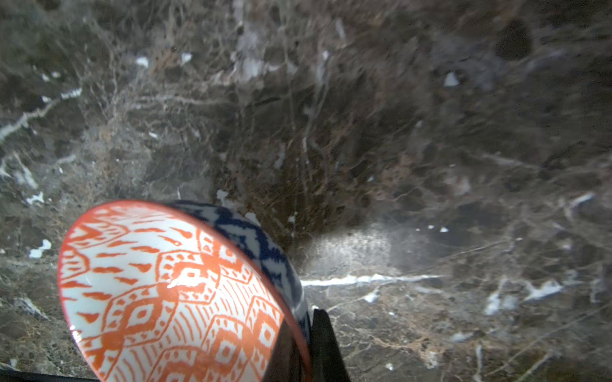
> Range to the spot at (386, 215)? Roughly is fine. Spell it out.
one hundred thirty-five millimetres
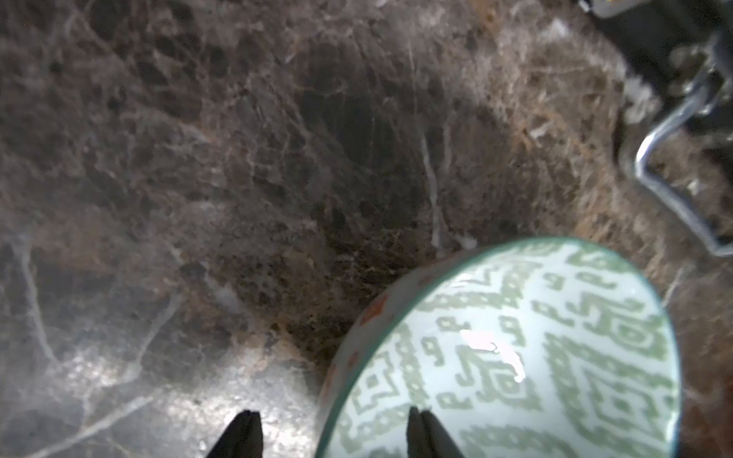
> Range to the spot at (58, 285)? Roughly is fine. Spell it out.
ninety-one millimetres
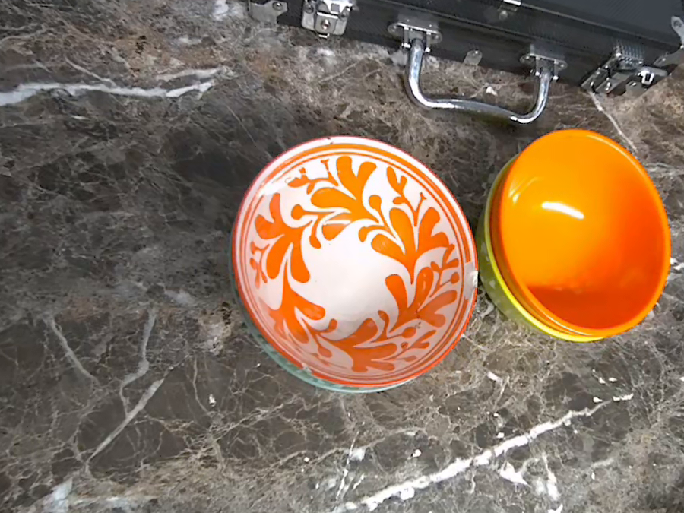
> Range to the yellow bowl at pixel (494, 277)? Roughly is fine. Spell it out.
two hundred seventy millimetres
